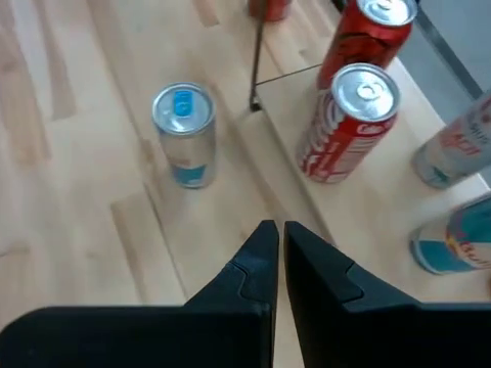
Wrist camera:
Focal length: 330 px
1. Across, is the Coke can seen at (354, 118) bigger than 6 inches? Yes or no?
No
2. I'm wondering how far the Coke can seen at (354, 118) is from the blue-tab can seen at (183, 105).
The distance is about 5.4 inches.
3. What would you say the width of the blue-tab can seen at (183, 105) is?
I'd say 1.9 inches.
